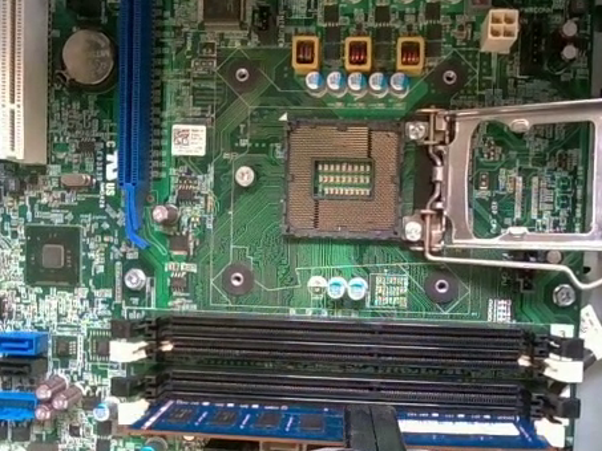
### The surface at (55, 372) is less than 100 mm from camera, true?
no

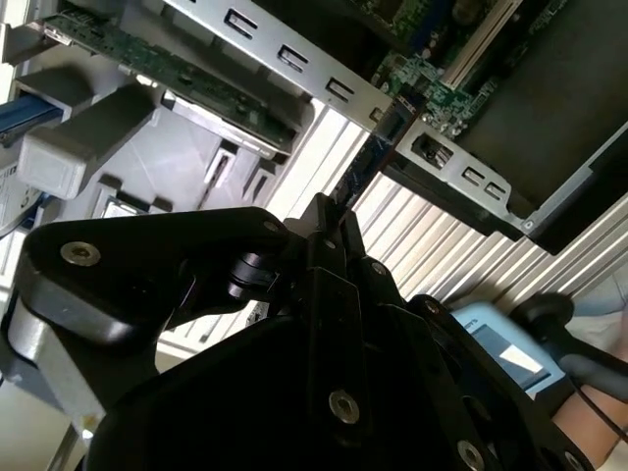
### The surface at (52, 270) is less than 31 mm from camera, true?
no

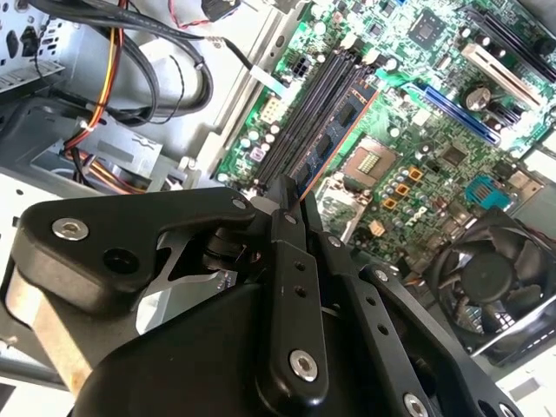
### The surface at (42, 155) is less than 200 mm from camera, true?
no

